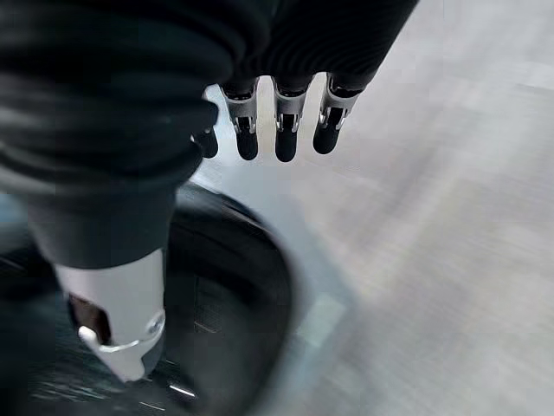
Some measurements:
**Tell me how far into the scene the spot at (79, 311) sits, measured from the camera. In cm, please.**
Approx. 7.3 cm.

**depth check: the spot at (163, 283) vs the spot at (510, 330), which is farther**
The spot at (510, 330).

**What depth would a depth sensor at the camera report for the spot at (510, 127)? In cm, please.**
Approx. 21.5 cm.

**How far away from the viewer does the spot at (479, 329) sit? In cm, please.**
Approx. 18.5 cm.

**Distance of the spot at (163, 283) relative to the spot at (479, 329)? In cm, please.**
Approx. 21.1 cm.

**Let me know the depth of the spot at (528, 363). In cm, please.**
Approx. 17.3 cm.

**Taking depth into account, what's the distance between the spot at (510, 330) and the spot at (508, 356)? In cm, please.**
Approx. 1.7 cm.

